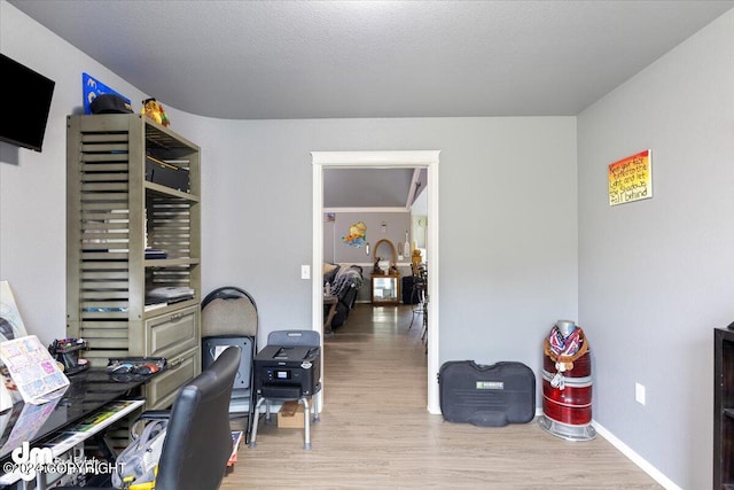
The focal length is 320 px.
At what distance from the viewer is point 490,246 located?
8.91 ft

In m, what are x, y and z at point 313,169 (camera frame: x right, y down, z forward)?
(-0.45, -0.64, 2.72)

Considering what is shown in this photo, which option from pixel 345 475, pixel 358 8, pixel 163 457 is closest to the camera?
pixel 163 457

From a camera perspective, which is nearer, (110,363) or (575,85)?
(110,363)

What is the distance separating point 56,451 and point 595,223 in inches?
126

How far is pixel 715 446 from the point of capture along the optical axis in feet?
4.12

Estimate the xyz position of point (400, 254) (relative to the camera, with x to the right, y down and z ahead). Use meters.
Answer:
(0.90, 0.24, 8.62)

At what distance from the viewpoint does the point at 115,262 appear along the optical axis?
1.76 m

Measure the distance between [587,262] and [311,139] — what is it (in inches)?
96.3

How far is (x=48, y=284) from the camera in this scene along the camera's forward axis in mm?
1633

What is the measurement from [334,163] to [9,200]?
6.23 feet

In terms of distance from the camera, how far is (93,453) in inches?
64.5

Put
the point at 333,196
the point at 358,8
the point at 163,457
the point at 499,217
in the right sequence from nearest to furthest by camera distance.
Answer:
the point at 163,457
the point at 358,8
the point at 499,217
the point at 333,196

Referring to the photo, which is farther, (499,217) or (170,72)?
(499,217)

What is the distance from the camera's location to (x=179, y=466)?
93cm

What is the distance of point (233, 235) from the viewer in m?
2.74

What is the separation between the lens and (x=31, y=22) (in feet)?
5.06

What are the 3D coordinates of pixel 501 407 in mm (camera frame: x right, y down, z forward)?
(1045, 1263, 2516)

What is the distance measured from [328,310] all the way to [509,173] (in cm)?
349

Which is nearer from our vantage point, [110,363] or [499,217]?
[110,363]

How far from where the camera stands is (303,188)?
2.74 metres

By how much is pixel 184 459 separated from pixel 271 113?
2365 millimetres

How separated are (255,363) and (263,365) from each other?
0.06 m
